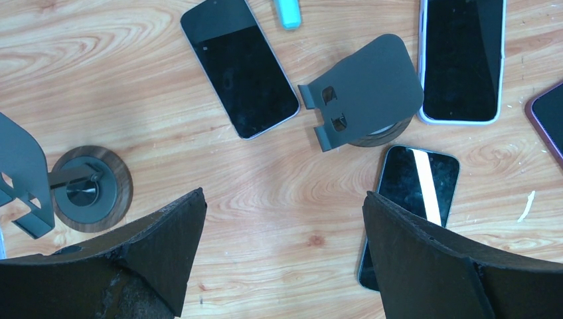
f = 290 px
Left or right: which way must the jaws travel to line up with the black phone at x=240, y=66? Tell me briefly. That's left.
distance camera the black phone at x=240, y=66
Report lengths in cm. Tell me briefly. 28.9 cm or so.
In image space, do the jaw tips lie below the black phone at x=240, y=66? Yes.
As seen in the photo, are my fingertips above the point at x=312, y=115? No.
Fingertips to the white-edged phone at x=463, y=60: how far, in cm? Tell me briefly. I estimate 23.7 cm.
